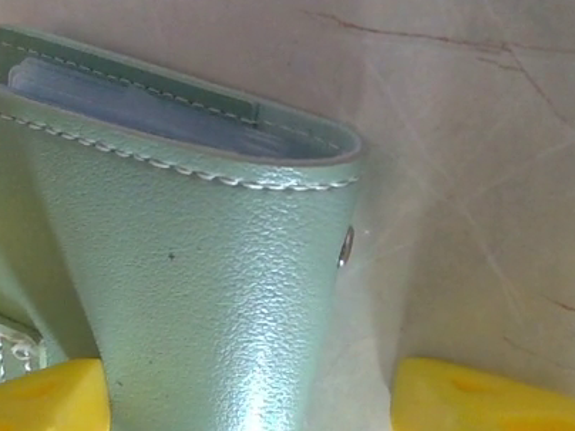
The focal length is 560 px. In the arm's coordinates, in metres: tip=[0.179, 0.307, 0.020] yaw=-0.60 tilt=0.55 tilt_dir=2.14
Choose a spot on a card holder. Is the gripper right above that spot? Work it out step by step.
Card holder: at (174, 256)
Going straight down, the gripper lands at: (251, 387)
Offset right in the image ≈ -0.006 m
Offset up in the image ≈ 0.028 m
Image right, in the arm's axes = (cos(yaw), sin(yaw)) = (cos(-0.60), sin(-0.60)) = (0.825, -0.565)
Image up, in the arm's axes = (-sin(yaw), cos(yaw)) = (0.565, 0.825)
Move = offset right · image right + offset up · image up = -0.006 · (0.825, -0.565) + 0.028 · (0.565, 0.825) = (0.011, 0.026) m
Goal = tip + move = (0.179, 0.307) + (0.011, 0.026) = (0.190, 0.333) m
Distance to move = √(0.011² + 0.026²) = 0.028 m
Lined up (within 0.02 m)? 0.028 ≥ 0.02, so no
